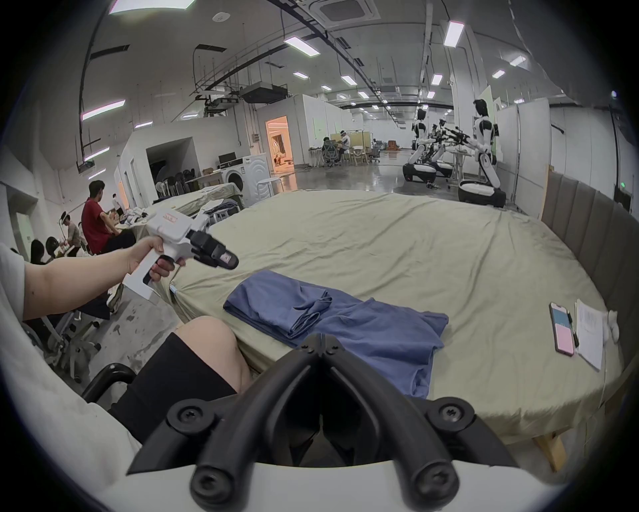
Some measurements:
How much more distant from the viewpoint is pixel <402, 173> than pixel <232, 260>? Round it.
13 ft.
How much more distant from the viewpoint is pixel <378, 174> than pixel <191, 314>? Round it.
13 ft.
How much more distant from the viewpoint is pixel <176, 186> than pixel <433, 190>? Round it.
7 ft.
What's the depth of pixel <196, 132> in this frame? Round it.
17 ft.
how far pixel <196, 132> from pixel <191, 314>
Round it.
26 ft.
Say how far pixel <402, 173> is from pixel <176, 186>. Round it.
24 ft.
How far is pixel <433, 190> from pixel <378, 174>? Round it.
6 ft.
